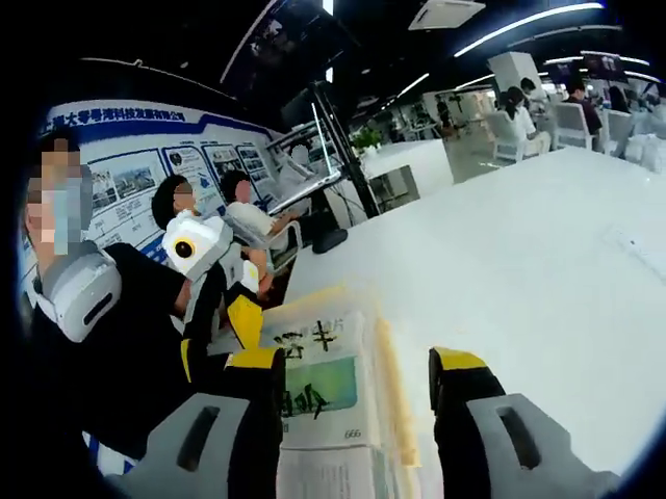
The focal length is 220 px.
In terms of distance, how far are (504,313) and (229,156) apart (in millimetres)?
3328

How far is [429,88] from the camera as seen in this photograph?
386.4 centimetres

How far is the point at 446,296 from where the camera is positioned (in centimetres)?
27.0

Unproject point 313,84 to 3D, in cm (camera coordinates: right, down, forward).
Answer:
(-16.0, -66.4, 66.5)

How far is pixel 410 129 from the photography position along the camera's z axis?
4.456 meters

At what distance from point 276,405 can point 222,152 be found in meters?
3.190

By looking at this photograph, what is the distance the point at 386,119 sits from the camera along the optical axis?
14.438ft

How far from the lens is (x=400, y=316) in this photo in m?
0.277

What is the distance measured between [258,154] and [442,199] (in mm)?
4051

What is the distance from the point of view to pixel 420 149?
1779 mm

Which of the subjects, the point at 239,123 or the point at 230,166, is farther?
the point at 239,123

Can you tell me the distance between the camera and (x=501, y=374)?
5.93 inches

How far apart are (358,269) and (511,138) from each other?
2238 millimetres

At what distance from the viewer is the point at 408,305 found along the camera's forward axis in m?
0.289

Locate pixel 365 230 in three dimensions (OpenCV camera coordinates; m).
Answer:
(0.029, -0.062, 0.576)

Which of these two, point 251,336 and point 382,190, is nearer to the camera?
point 251,336

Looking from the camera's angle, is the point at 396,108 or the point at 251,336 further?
the point at 396,108

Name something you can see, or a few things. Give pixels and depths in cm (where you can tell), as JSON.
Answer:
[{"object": "large white table", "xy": [520, 281], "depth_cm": 22.7}, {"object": "green-labelled medicine box", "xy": [317, 390]}, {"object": "dark stand", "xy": [348, 158], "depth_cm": 81.6}]
